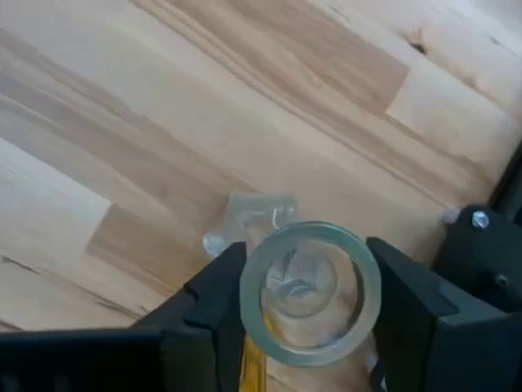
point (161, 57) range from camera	20.9 centimeters
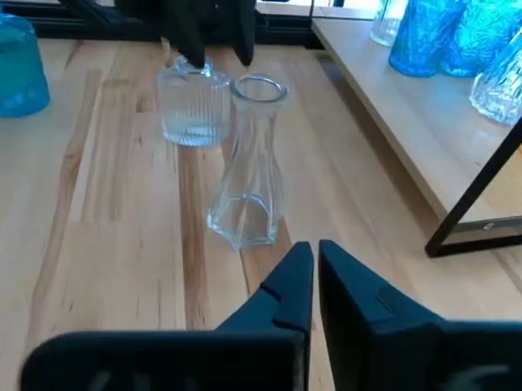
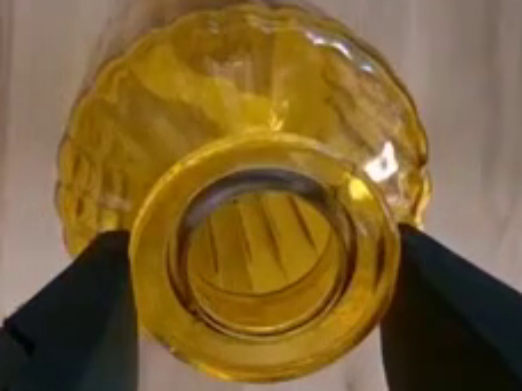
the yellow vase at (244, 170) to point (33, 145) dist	12.0 centimeters
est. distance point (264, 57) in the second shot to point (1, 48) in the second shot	31.6 centimeters
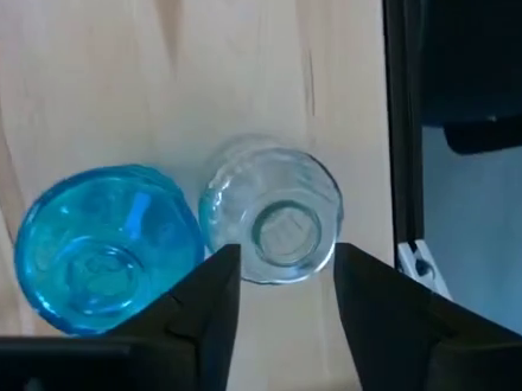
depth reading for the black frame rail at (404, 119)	23.7 centimeters
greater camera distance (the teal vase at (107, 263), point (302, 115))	Point (302, 115)
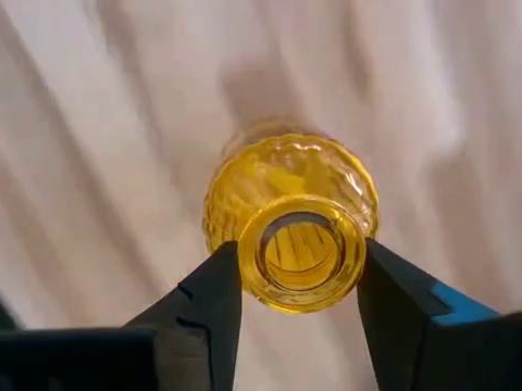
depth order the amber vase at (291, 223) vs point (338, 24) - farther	Point (338, 24)
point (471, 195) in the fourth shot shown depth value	123.2 centimeters
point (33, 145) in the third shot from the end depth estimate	20.2 centimeters
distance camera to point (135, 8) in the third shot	20.3 centimeters
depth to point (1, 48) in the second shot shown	32.6 centimeters
